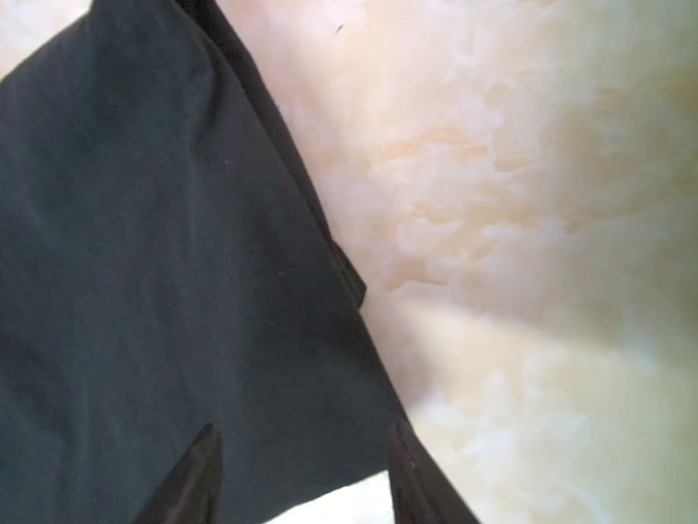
**Question:** What is the depth value of the spot at pixel (368, 7)? Roughly is fine. Tell me briefly.
**Answer:** I'd say 16 centimeters.

**Question:** Estimate the distance from the camera to the spot at pixel (391, 127). Roughly is fine. Tell me briefly.
**Answer:** 16 centimeters or so.

**Question:** Camera-to-spot at pixel (135, 393) range? Roughly is fine. Tell me briefly.
**Answer:** The depth is 15 centimeters.

**Question:** Depth to the spot at pixel (562, 65), please. Roughly is fine. Tell me briefly.
**Answer:** 16 centimeters from the camera.

